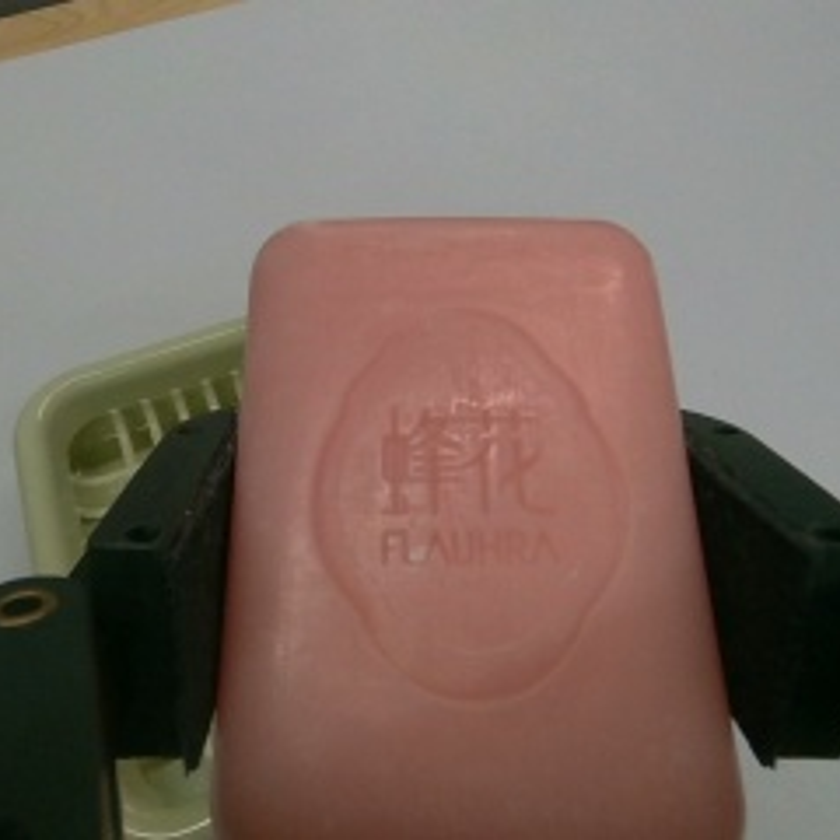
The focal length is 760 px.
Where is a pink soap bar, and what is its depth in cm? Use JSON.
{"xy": [474, 687], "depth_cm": 6.5}
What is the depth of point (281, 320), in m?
0.08
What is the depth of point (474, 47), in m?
0.33
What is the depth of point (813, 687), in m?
0.07
